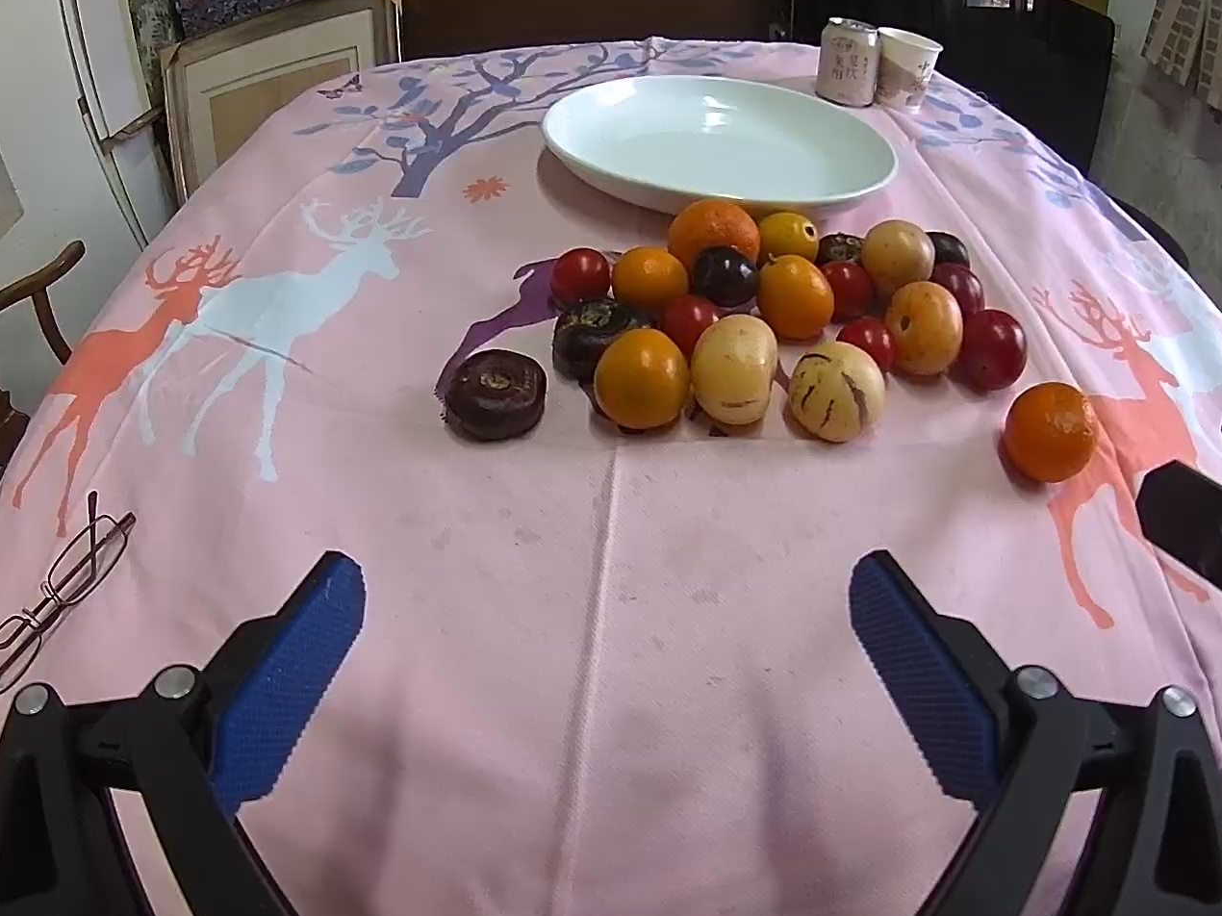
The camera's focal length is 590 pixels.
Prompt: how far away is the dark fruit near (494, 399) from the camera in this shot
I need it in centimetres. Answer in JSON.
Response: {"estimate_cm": 22.7}

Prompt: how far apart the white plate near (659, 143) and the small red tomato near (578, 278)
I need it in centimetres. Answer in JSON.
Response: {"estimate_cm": 19.9}

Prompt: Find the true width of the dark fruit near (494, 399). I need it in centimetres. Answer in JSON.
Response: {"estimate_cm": 4.0}

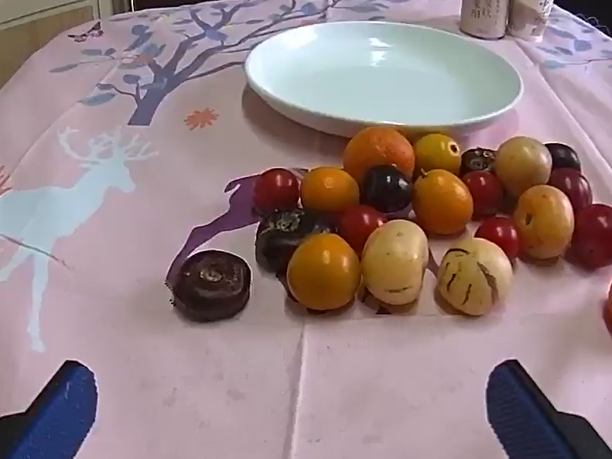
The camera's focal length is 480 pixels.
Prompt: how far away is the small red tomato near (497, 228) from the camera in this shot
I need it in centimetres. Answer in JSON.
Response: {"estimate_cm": 25.2}

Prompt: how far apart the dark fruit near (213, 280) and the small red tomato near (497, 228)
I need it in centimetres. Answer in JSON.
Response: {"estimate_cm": 15.9}

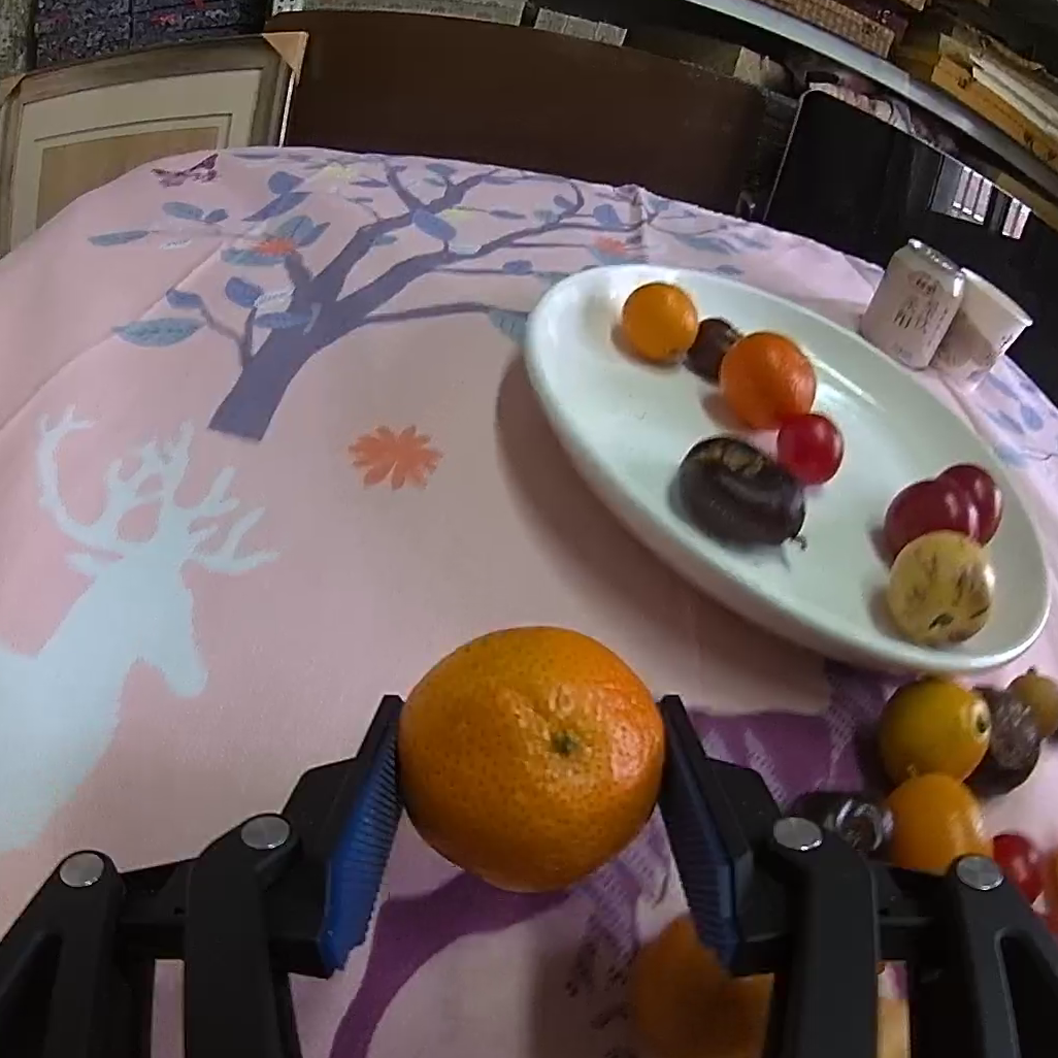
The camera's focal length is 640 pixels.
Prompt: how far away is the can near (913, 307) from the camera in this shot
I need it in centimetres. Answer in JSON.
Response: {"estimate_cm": 37.7}

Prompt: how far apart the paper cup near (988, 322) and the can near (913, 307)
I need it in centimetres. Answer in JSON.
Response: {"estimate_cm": 7.0}

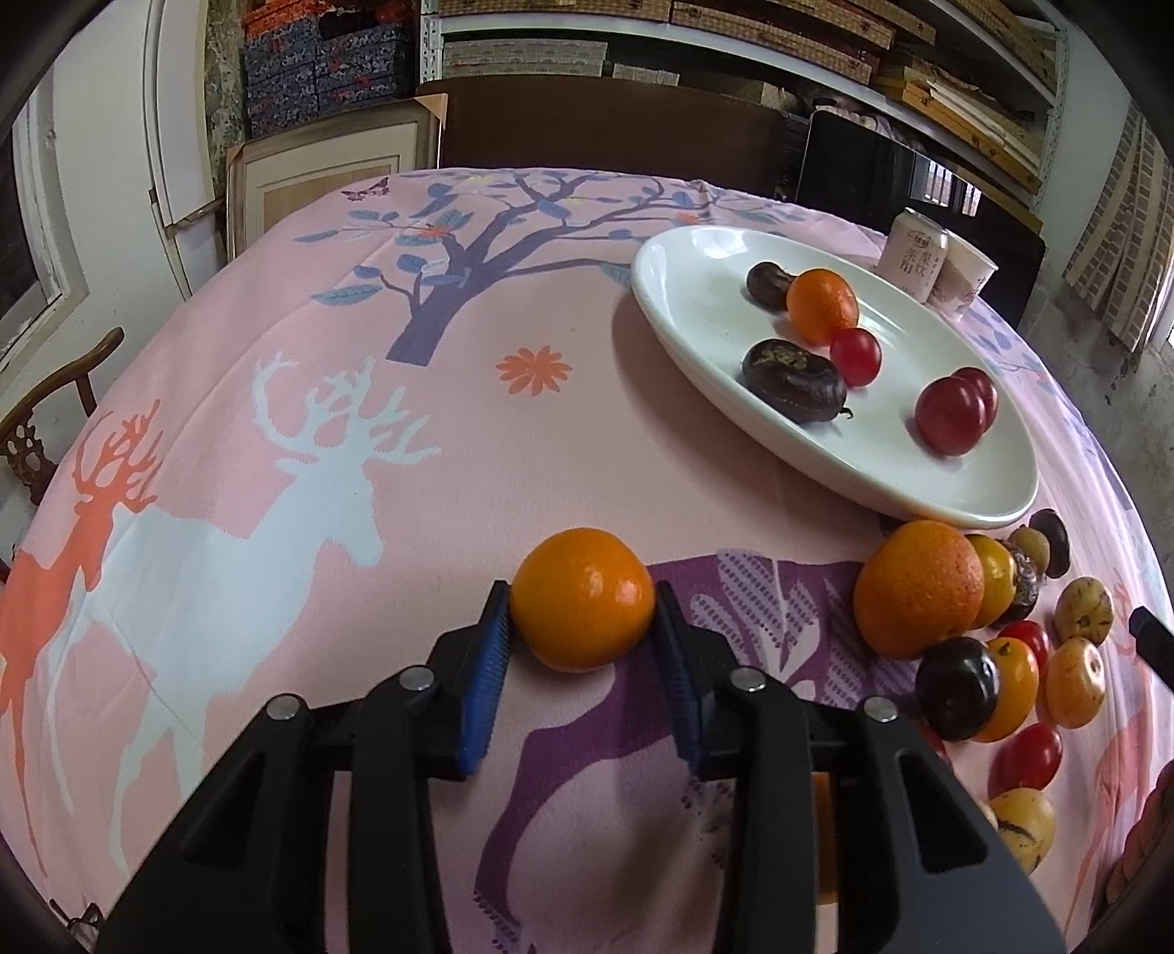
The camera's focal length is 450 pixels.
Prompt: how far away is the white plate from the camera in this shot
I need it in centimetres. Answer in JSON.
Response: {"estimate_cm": 23.6}

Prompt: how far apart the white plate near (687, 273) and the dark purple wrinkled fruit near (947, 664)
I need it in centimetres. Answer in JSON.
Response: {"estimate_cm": 23.2}

